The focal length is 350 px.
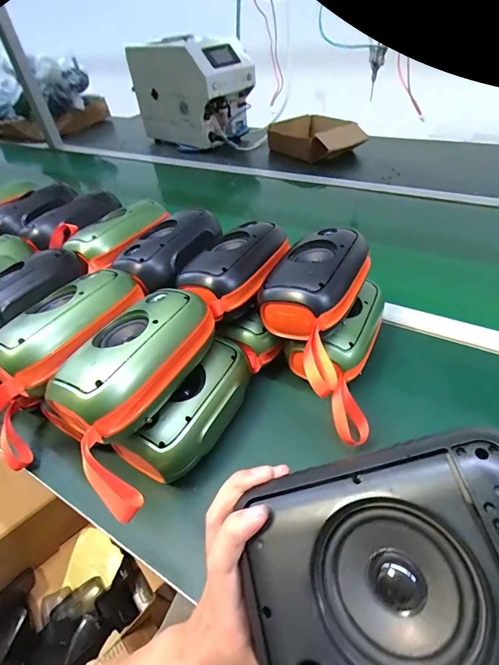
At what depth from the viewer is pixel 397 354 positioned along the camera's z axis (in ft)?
1.424

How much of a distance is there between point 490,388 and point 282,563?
13.65 inches

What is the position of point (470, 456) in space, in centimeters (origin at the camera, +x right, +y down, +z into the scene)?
(10.7, 6.0, 16.7)

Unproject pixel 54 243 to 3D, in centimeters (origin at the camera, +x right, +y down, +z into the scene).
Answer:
(-26.5, -12.2, 47.0)

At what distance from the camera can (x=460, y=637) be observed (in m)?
0.152

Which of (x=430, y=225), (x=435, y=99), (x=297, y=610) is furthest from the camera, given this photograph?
(x=435, y=99)

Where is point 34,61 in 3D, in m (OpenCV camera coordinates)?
(-0.662, -0.835, 1.062)

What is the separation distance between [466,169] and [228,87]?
753mm

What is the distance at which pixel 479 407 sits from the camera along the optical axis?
0.383 m

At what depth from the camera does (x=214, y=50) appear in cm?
93.5

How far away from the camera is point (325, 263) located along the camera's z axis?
35.3cm

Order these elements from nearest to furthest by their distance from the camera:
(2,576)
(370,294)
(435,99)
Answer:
(370,294)
(2,576)
(435,99)

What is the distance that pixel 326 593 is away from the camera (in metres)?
0.171

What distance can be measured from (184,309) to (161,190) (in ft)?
3.789

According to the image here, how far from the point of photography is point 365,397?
0.391 m

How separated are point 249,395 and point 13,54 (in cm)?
122.9

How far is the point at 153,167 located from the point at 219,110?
0.343 m

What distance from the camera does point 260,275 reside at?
1.276 feet

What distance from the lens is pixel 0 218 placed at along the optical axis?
0.524m

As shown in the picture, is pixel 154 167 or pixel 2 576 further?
pixel 154 167

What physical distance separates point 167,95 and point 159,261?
877 millimetres

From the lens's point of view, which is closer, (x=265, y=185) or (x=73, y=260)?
(x=73, y=260)

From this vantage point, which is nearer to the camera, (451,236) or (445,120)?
(451,236)
